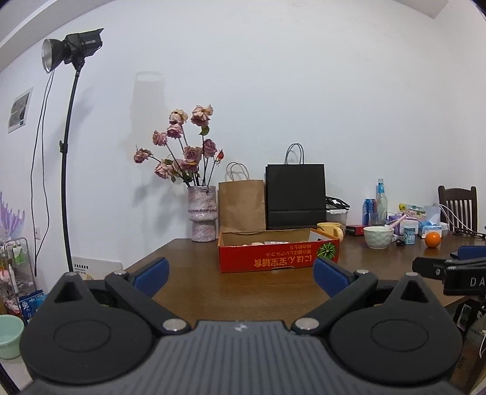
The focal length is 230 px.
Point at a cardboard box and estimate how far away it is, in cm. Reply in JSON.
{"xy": [307, 244], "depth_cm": 55.7}
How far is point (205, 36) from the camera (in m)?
1.019
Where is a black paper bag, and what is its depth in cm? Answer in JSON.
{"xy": [294, 188], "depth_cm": 92.1}
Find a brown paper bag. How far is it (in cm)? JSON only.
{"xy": [242, 199], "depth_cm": 97.8}
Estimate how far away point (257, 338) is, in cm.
5.4
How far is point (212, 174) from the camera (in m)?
1.037
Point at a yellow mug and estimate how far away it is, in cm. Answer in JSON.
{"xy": [331, 228], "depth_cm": 78.5}
